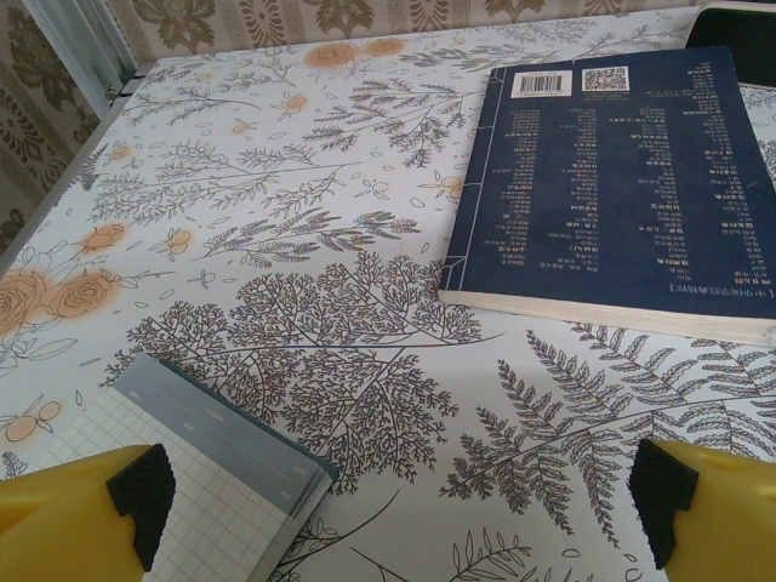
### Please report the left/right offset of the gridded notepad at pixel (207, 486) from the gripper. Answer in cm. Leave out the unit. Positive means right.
-6.1

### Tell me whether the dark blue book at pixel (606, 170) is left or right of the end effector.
right

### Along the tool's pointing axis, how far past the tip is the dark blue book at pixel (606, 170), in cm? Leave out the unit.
15.3

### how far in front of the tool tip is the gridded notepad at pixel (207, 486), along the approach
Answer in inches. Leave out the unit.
1.5

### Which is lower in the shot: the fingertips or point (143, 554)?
point (143, 554)

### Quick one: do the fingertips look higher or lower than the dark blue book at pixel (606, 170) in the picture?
lower

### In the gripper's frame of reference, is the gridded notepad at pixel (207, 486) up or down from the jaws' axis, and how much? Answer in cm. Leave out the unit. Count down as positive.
5.0

